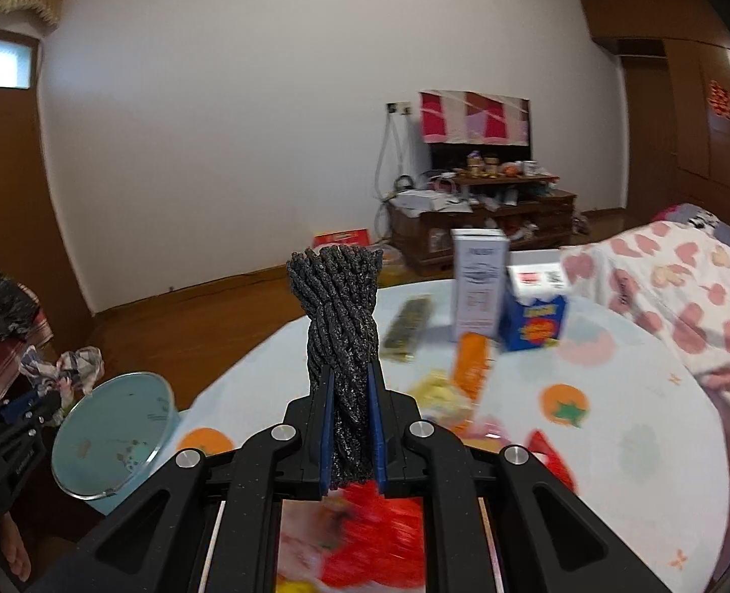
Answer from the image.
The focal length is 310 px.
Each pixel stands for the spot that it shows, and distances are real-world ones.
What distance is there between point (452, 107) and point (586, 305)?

6.1 ft

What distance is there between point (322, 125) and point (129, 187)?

4.4 ft

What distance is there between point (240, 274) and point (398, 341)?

6.3 ft

